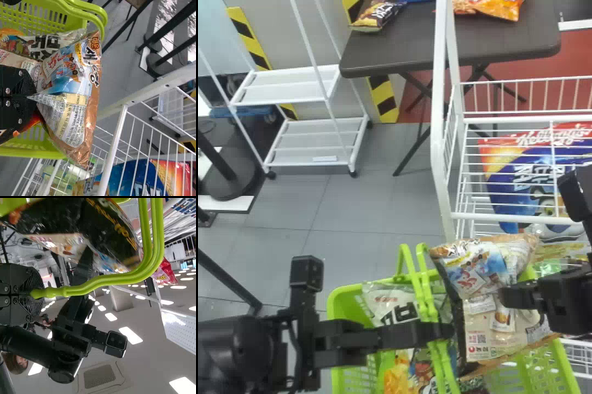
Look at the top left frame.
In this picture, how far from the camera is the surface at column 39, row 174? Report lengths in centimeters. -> 67 centimetres
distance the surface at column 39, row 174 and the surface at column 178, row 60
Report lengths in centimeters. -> 241 centimetres
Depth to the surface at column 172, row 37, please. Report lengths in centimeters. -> 259 centimetres
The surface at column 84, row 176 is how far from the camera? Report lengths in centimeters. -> 72 centimetres
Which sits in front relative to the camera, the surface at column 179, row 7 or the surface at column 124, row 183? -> the surface at column 124, row 183
